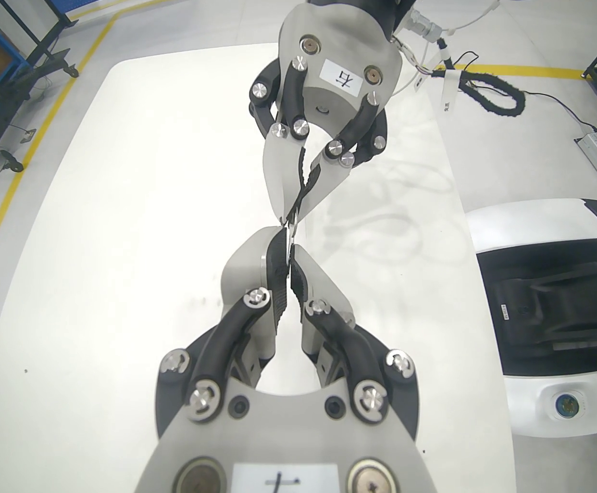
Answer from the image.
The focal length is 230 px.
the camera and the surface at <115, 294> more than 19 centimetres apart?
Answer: yes
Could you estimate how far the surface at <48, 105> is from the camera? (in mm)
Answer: Somewhere near 1604 millimetres.
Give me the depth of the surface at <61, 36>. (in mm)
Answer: Somewhere near 2061 millimetres.
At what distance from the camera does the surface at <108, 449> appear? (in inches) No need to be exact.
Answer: 8 inches from the camera.
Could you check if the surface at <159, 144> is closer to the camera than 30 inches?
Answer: yes
